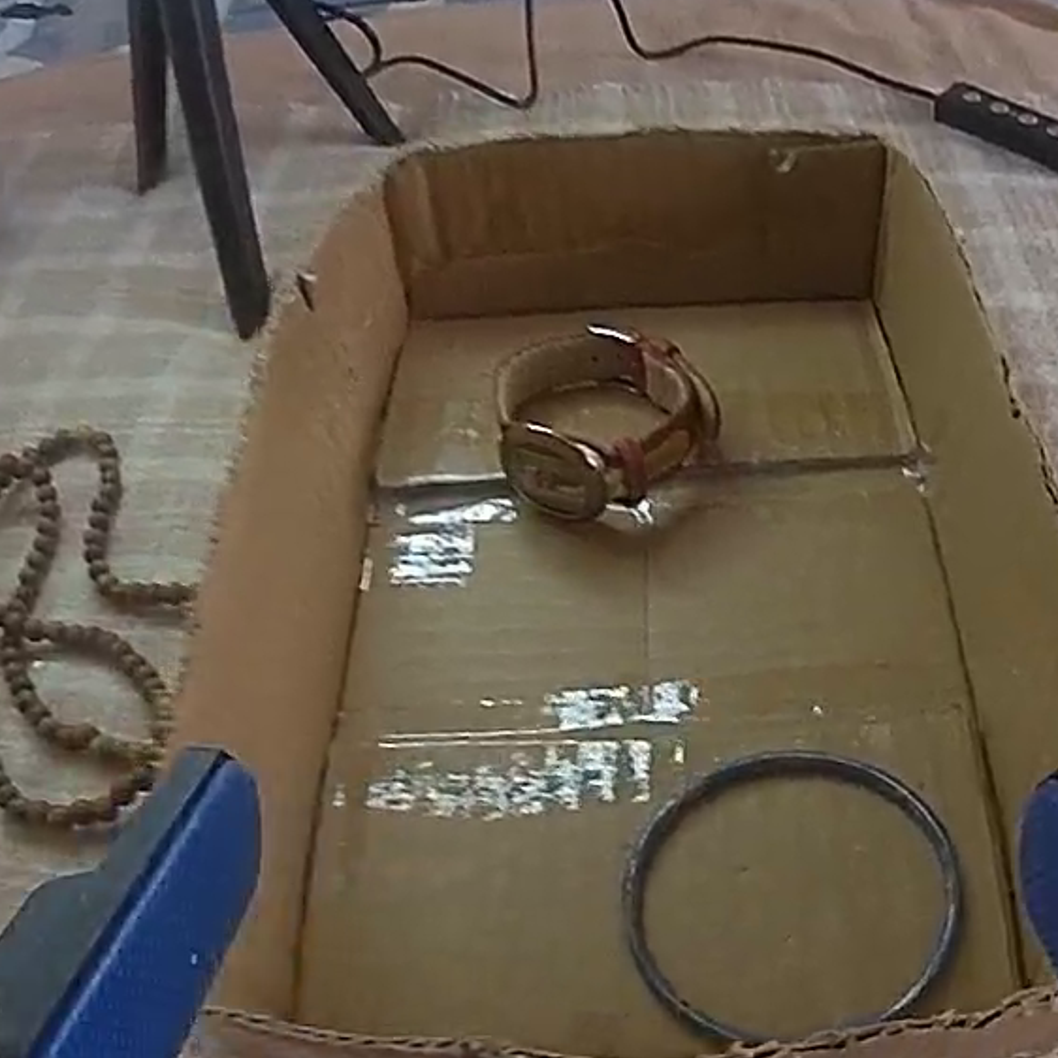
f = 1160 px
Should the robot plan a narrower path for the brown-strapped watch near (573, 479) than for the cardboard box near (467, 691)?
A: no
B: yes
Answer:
B
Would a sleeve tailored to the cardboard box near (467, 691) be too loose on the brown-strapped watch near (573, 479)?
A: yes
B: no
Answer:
A
